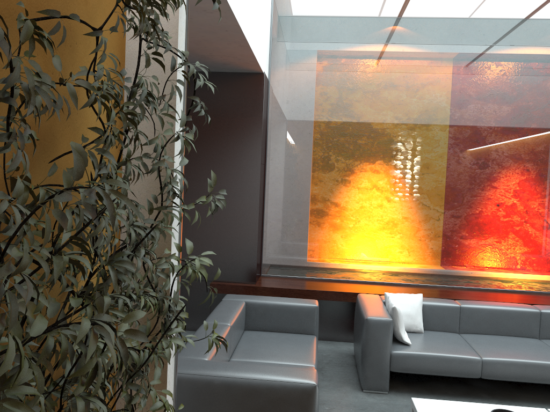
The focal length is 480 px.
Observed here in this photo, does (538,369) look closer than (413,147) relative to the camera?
Yes

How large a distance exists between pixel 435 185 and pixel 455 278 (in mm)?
1143

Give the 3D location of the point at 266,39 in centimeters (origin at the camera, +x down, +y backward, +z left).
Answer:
(-190, -544, 10)

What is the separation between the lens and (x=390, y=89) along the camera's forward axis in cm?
569

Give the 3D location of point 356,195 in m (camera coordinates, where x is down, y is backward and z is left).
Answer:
(-0.13, -5.78, -0.99)

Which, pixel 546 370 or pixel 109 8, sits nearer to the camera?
pixel 109 8

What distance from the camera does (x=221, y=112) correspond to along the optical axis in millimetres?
5402

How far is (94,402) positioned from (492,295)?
5341mm

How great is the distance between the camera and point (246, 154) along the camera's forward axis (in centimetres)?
540

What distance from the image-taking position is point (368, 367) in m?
4.09

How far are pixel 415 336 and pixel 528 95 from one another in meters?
3.18

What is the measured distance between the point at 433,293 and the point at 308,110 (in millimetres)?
2595

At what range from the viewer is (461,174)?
223 inches

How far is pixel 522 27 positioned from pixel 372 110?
76.6 inches

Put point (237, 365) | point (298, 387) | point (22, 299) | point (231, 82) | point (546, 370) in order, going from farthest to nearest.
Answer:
point (231, 82) > point (546, 370) > point (237, 365) > point (298, 387) > point (22, 299)

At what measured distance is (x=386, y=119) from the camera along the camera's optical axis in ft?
18.7

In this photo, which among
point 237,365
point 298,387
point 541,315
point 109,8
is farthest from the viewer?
point 541,315

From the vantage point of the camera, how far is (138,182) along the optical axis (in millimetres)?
2244

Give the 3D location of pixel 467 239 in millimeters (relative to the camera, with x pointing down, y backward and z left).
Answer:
(401, -5687, -2293)

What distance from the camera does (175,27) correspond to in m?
2.19

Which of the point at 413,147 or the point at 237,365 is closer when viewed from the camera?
the point at 237,365

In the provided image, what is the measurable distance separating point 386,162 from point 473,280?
1.75 metres

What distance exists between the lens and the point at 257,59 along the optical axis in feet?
15.7
